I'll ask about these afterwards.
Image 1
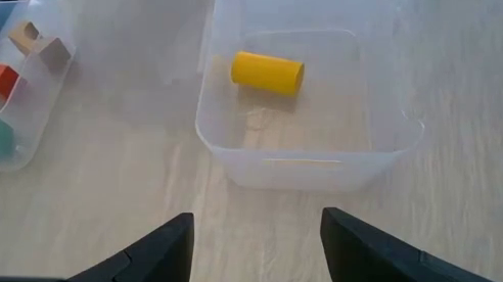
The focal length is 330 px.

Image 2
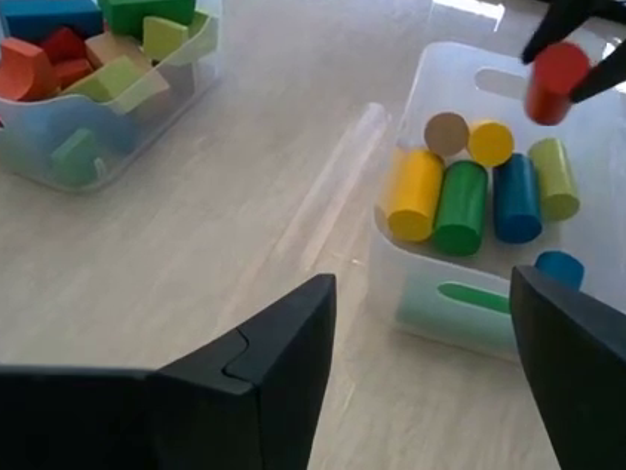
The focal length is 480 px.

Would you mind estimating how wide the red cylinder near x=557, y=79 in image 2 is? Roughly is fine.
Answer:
23 millimetres
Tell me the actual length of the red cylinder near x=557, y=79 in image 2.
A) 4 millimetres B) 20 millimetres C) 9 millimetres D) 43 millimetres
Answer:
D
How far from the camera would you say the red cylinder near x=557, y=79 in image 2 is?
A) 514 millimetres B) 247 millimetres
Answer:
B
